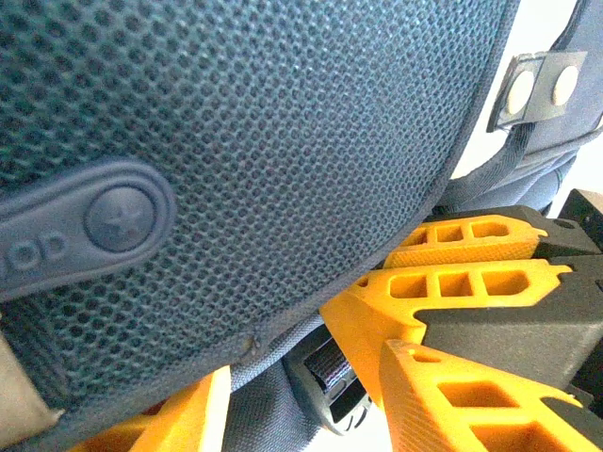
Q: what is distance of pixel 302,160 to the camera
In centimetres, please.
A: 7.0
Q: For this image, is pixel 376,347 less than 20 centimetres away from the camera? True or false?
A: True
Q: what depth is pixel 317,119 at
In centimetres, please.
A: 7.0
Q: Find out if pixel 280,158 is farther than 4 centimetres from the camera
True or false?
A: True
